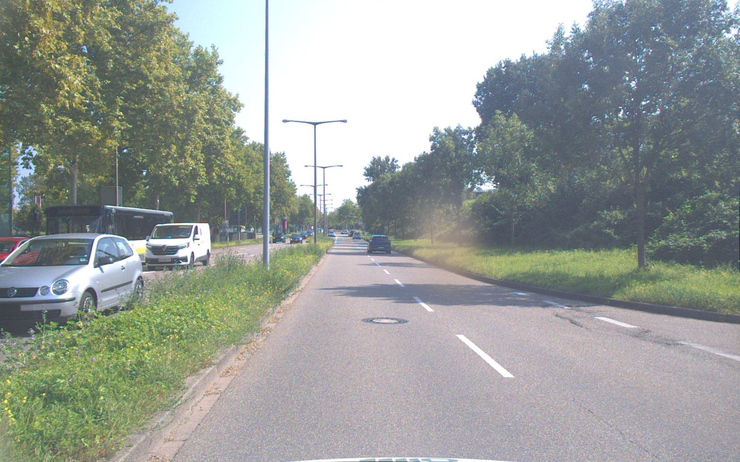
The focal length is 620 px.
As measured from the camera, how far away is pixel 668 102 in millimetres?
17218

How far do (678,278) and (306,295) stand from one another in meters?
10.1

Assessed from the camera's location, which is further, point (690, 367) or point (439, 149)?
point (439, 149)

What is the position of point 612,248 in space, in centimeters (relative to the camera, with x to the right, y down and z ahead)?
(1028, 88, 2707)

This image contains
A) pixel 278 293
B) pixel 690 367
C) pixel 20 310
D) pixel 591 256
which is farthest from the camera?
pixel 591 256

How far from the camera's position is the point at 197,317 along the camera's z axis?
25.8 feet

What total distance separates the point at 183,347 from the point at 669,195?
27329mm

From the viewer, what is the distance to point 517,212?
41.0 meters

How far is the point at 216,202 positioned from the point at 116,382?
73.0 meters

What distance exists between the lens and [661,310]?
13262 millimetres

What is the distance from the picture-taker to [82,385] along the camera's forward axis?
4687 mm

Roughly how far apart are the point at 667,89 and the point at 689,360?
12007 mm

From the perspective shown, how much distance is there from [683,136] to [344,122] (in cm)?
3621

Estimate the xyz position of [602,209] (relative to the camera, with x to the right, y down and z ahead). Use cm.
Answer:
(1167, -89, 3202)

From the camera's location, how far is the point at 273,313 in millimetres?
10531

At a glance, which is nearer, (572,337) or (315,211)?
(572,337)

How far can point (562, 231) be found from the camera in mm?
35385

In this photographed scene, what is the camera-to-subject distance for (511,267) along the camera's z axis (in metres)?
23.2

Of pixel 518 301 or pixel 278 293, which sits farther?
pixel 518 301

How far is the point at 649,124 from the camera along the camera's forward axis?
17.2 metres

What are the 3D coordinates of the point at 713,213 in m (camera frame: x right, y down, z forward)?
(11.43, -0.45, 21.07)

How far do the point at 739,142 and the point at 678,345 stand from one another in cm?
1206

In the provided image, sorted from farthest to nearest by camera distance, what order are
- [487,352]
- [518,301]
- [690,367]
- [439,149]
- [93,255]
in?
[439,149] → [518,301] → [93,255] → [487,352] → [690,367]
